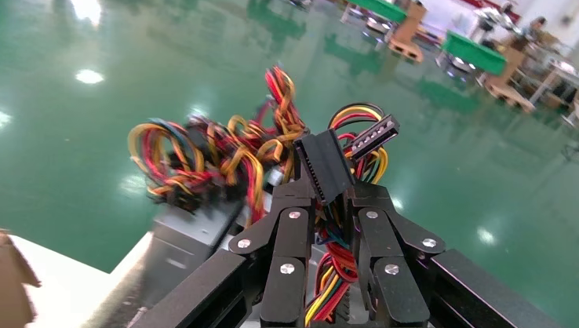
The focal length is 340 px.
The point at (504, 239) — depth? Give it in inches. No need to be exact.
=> 92 inches
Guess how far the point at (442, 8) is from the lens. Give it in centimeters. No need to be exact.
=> 550 centimeters
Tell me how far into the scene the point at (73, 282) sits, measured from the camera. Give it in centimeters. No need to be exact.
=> 56 centimeters
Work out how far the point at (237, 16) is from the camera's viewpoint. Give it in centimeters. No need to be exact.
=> 395 centimeters
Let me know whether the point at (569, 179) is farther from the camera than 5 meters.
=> no
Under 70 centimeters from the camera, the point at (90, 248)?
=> no
